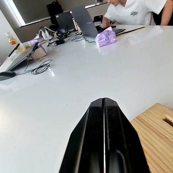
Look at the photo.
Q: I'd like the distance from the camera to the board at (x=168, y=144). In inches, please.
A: 6.3 inches
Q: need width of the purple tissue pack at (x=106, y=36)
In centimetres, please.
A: 8.2 centimetres
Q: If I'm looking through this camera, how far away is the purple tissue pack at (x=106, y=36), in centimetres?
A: 65.0 centimetres
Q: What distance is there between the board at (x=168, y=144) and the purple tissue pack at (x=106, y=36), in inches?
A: 25.4 inches
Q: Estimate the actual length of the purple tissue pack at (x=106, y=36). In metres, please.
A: 0.125 metres
